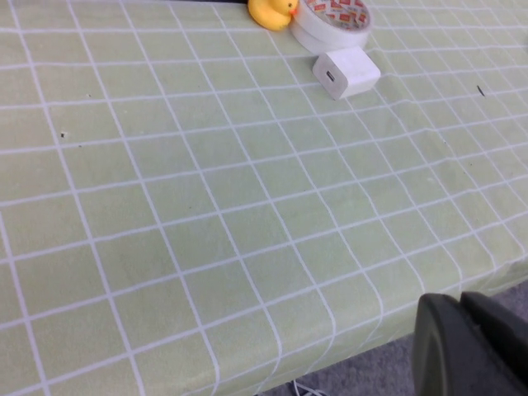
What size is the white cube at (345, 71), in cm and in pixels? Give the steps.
Actual size ~ 5.3 cm
Edges: (330, 51), (362, 92)
Size in pixels = sqrt((362 - 330)**2 + (92 - 51)**2) = 52 px
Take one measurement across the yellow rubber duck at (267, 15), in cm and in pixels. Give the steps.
Actual size ~ 4.3 cm
Edges: (251, 15), (292, 15)
Size in pixels = 292 - 251 = 41 px
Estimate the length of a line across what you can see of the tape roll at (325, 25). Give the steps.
Actual size ~ 8.7 cm
Edges: (291, 27), (371, 27)
Size in pixels = 371 - 291 = 80 px
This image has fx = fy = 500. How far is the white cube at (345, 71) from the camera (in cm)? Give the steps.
Distance from the camera = focal length * actual size / size in pixels = 500 * 5.3 / 52 = 51.0 cm
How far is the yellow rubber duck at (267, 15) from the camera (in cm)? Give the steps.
Distance from the camera = focal length * actual size / size in pixels = 500 * 4.3 / 41 = 52.4 cm
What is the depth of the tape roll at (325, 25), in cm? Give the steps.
Distance from the camera = focal length * actual size / size in pixels = 500 * 8.7 / 80 = 54.4 cm
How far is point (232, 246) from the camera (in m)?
0.36
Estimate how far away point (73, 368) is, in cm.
28.2
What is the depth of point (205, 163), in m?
0.40
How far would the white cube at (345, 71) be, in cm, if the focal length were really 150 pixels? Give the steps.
Distance from the camera = focal length * actual size / size in pixels = 150 * 5.3 / 52 = 15.3 cm
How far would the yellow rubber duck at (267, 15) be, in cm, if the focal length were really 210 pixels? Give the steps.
Distance from the camera = focal length * actual size / size in pixels = 210 * 4.3 / 41 = 22.0 cm
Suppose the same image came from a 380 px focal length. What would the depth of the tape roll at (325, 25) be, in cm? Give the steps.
Distance from the camera = focal length * actual size / size in pixels = 380 * 8.7 / 80 = 41.3 cm
